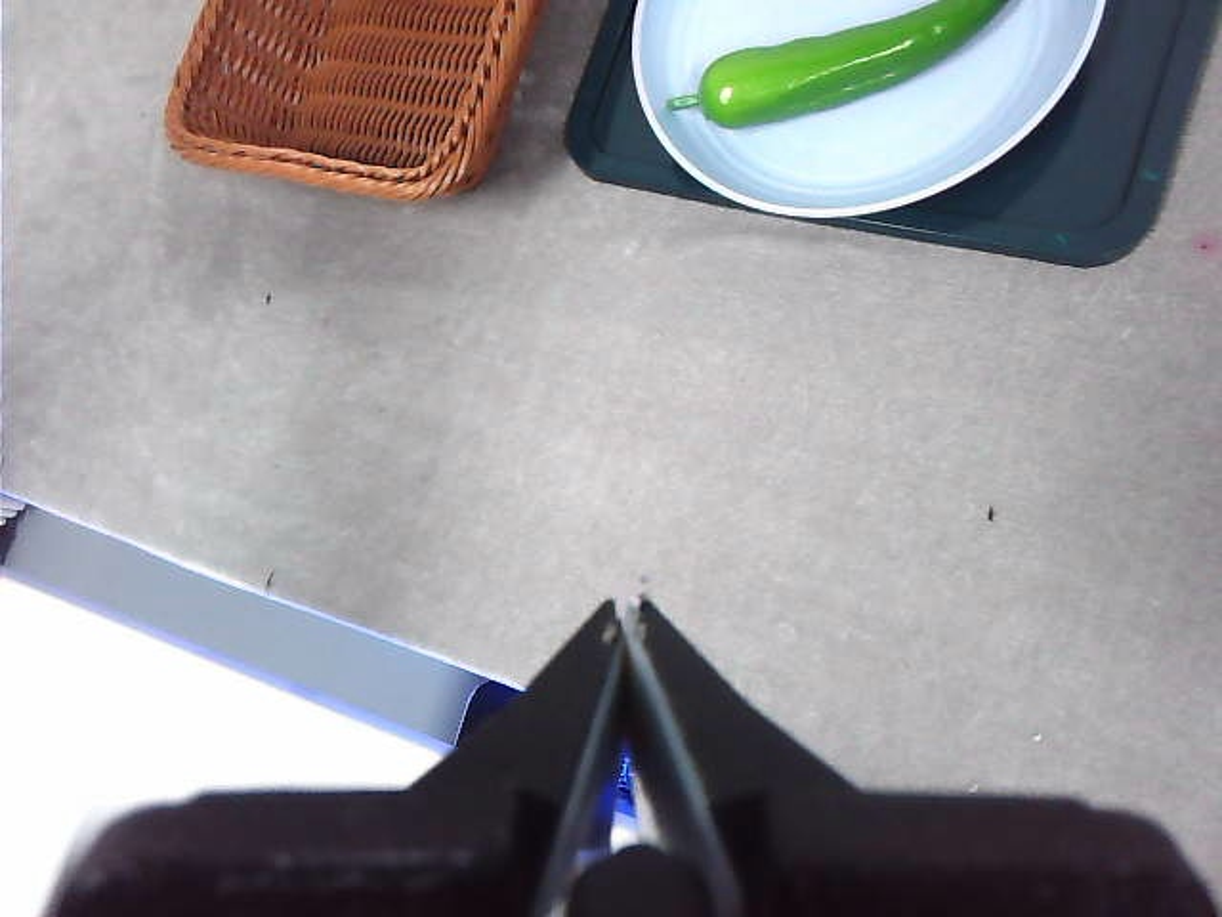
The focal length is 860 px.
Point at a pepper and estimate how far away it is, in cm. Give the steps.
Location: (825, 71)
Edges: (668, 108), (979, 30)
Span in pixels = √((979 − 668)² + (108 − 30)²) = 321 px
Physical span ≈ 13.7 cm
Distance from the camera = focal length × physical span / span in pixels = 860 × 13.7 / 321 = 36.7 cm
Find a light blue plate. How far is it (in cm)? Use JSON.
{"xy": [875, 153], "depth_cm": 38.3}
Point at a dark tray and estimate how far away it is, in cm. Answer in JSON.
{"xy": [1075, 195], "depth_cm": 35.7}
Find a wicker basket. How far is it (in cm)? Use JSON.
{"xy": [363, 96], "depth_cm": 47.8}
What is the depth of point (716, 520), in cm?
37.9
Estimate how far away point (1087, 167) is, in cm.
35.8
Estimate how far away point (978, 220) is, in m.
0.37
